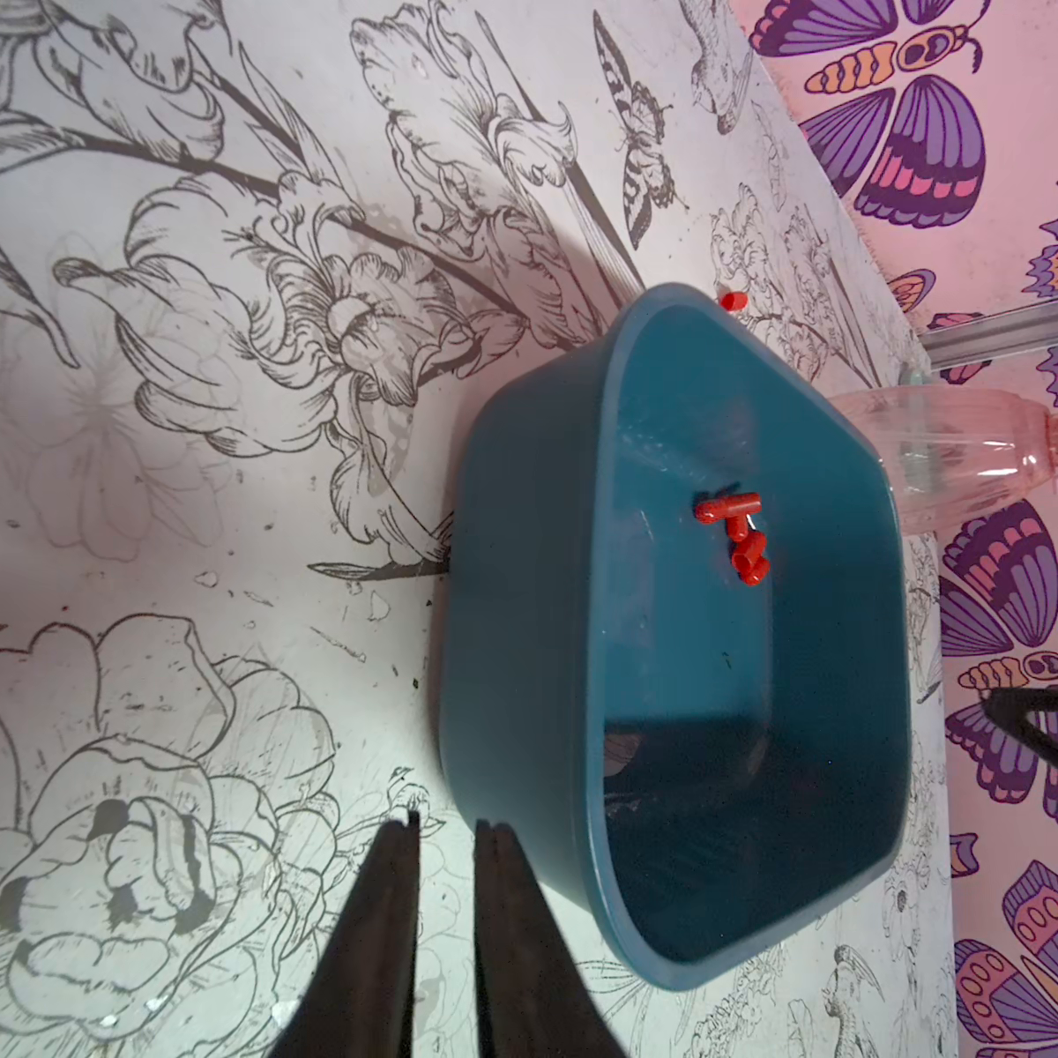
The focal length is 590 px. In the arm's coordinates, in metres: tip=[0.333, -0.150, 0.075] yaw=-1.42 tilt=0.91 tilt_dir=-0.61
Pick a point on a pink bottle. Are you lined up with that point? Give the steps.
Pink bottle: pixel (970, 446)
Where the gripper would land if lowered straight down: (270, 774)
Gap right in the image ≈ 0.337 m
Gap up in the image ≈ 0.116 m
Image right, in the arm's axes = (cos(yaw), sin(yaw)) = (cos(-1.42), sin(-1.42)) = (0.150, -0.989)
Image up, in the arm's axes = (-sin(yaw), cos(yaw)) = (0.989, 0.150)
Move = gap right × image right + gap up × image up = 0.337 × (0.150, -0.989) + 0.116 × (0.989, 0.150) = (0.165, -0.316) m
Target = tip + move = (0.333, -0.150) + (0.165, -0.316) = (0.498, -0.466) m
Length of the move = √(0.165² + (-0.316)²) = 0.356 m
Lined up (within 0.02 m)? 0.356 ≥ 0.02, so no
